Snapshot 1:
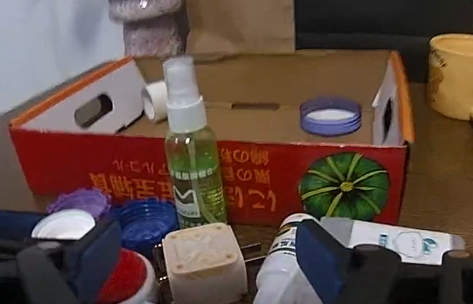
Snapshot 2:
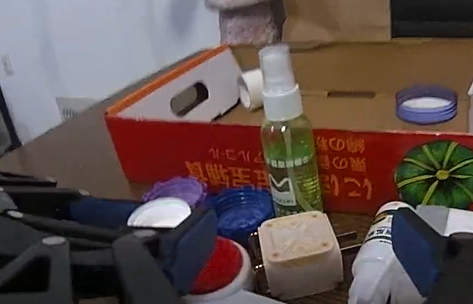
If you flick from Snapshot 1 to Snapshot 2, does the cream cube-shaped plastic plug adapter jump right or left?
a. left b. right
b. right

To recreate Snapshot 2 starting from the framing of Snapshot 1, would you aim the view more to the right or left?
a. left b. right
a. left

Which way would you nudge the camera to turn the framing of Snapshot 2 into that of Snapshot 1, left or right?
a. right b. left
a. right

